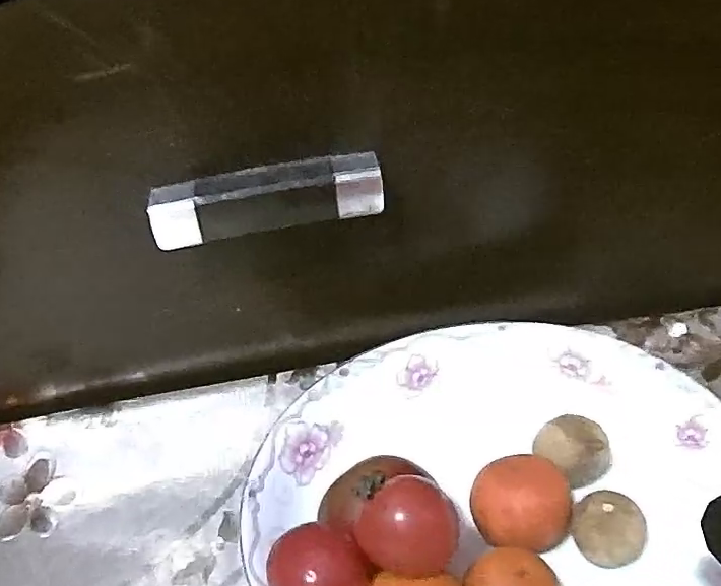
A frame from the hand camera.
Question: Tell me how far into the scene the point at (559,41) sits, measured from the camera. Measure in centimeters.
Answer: Roughly 28.7 centimeters.

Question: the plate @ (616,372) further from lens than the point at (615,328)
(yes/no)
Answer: No.

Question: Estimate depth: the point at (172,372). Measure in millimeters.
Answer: I'd estimate 342 millimeters.

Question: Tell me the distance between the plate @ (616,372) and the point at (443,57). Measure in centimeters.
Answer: The distance is about 14.4 centimeters.

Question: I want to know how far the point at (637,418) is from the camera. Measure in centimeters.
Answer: 28.2 centimeters or so.

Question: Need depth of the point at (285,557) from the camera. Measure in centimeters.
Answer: That's 20.7 centimeters.

